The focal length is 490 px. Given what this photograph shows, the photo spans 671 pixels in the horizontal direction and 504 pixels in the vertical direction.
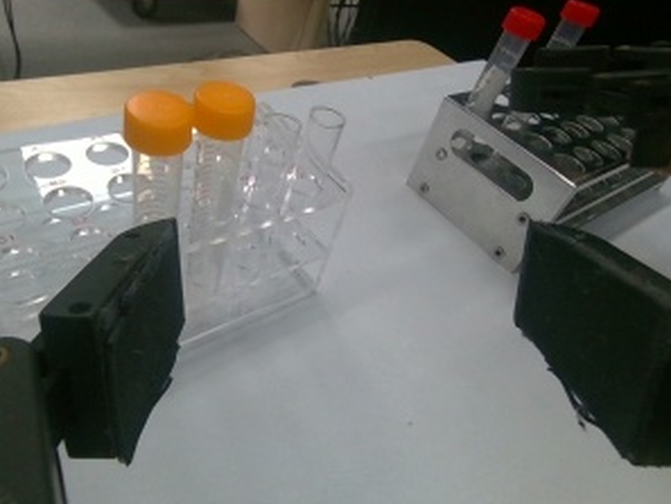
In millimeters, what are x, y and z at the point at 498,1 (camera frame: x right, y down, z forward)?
(370, -575, 1137)

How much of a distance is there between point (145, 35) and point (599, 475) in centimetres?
218.8

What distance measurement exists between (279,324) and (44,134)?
20.8 cm

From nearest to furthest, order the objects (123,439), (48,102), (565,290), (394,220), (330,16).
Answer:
1. (123,439)
2. (565,290)
3. (394,220)
4. (48,102)
5. (330,16)

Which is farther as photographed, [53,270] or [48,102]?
[48,102]

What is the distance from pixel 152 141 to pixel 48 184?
0.069m

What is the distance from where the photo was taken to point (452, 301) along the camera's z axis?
0.298 meters

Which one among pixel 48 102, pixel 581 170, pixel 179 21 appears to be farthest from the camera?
pixel 179 21

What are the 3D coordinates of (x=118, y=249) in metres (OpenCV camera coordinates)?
(-0.036, 0.000, 0.079)

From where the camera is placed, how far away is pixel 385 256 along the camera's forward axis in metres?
0.311

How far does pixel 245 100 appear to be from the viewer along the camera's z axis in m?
0.162

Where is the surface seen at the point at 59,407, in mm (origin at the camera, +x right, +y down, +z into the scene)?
(-36, 20, 61)

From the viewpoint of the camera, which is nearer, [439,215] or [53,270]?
[53,270]

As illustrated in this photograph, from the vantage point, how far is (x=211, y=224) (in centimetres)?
19.3

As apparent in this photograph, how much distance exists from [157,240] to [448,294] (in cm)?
24.1

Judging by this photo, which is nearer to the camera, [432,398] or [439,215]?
[432,398]

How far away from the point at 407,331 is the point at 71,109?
1.004 feet

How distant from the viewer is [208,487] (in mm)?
188

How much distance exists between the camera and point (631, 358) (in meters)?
0.075

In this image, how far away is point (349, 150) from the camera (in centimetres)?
39.0

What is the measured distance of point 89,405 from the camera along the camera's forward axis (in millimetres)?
64

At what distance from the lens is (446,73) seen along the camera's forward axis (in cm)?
55.2

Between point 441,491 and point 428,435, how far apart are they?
0.025 metres
